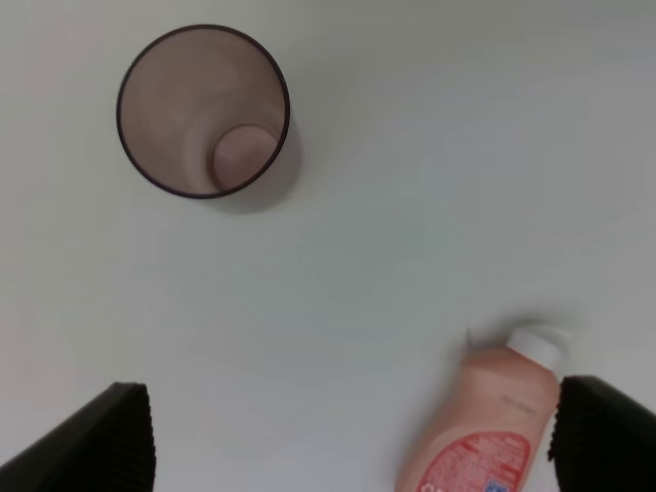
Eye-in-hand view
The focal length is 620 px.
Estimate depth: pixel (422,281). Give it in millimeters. 342
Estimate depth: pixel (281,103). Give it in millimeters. 263
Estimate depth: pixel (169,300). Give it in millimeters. 344
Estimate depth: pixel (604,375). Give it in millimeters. 336
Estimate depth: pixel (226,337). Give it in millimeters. 342
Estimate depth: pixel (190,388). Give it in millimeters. 341
